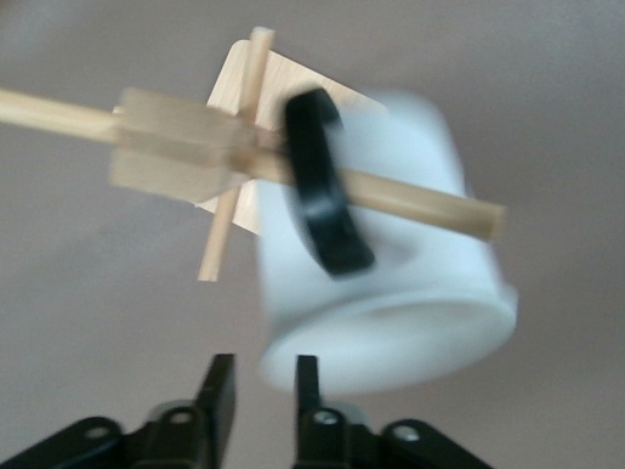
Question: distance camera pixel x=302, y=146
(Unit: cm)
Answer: Estimated at 13 cm.

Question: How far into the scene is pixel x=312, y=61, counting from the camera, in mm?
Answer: Somewhere near 437 mm.

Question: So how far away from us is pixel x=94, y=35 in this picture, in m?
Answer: Close to 0.43 m.

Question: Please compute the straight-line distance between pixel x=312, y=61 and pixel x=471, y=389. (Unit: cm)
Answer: Somewhere around 36 cm.

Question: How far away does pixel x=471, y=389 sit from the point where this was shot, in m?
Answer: Somewhere near 0.49 m.

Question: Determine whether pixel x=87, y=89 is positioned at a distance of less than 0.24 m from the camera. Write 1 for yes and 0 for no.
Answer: 0

